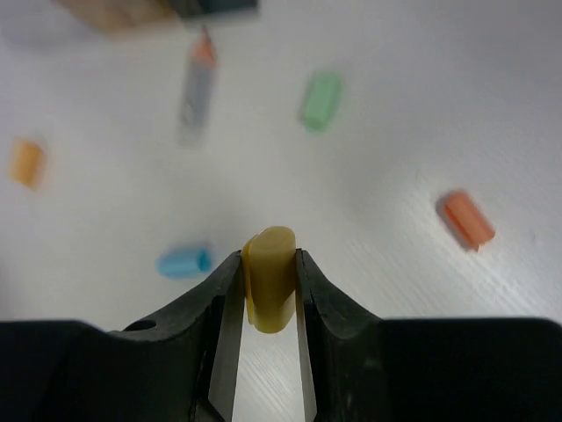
- farther from camera (point (203, 296) vs point (181, 331)): point (203, 296)
- depth of point (346, 316): 3.1 inches
- point (354, 281) camera distance: 10.8 inches
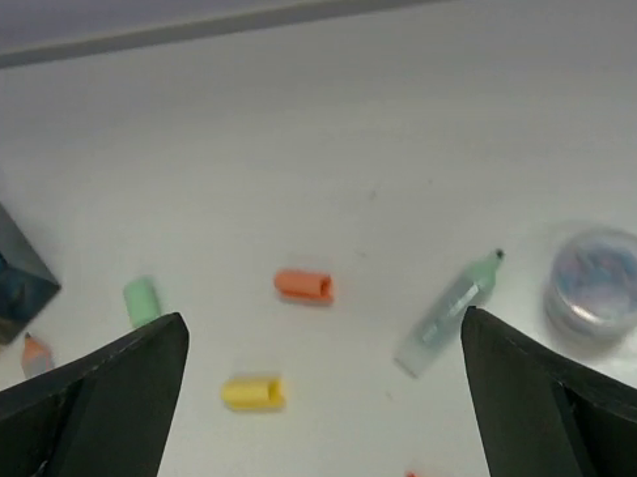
- farther from camera (point (332, 84) vs point (55, 89)): point (55, 89)
- depth of point (595, 465): 2.8 inches
- point (79, 7) camera distance: 23.9 inches
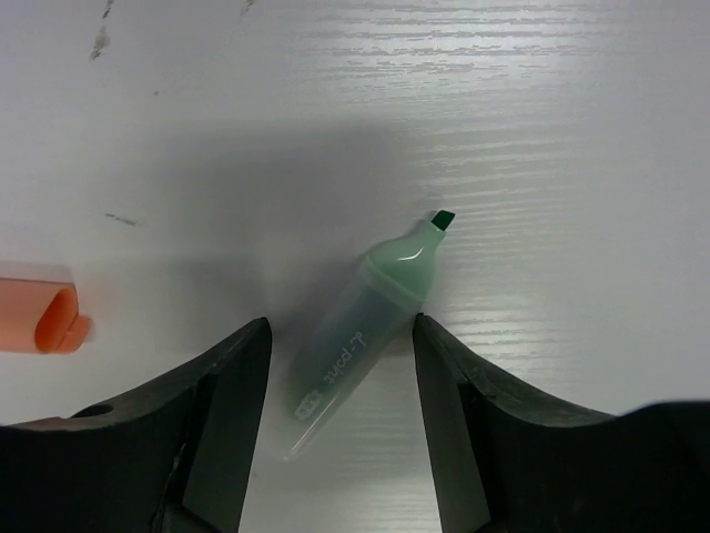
- farther from camera (point (301, 280) vs point (524, 39)): point (301, 280)
- depth of point (625, 365): 6.3 inches
- point (618, 185) camera distance: 5.4 inches
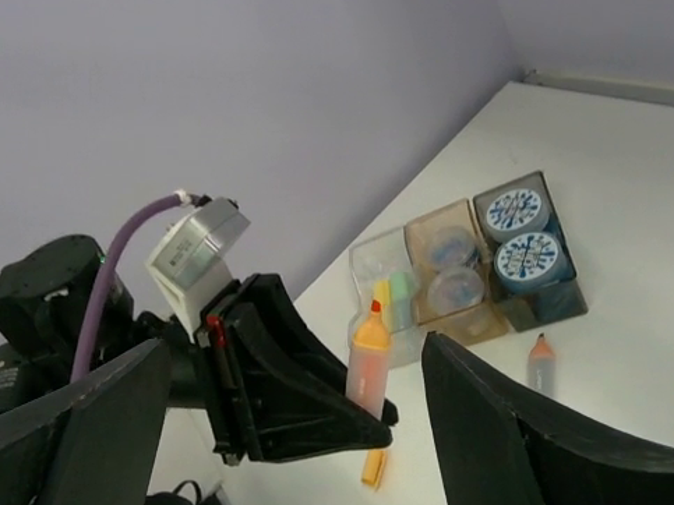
- farther from camera (point (314, 384) vs point (253, 113)): point (253, 113)
- depth of point (191, 430): 29.2 inches
- point (190, 350) camera distance: 12.2 inches
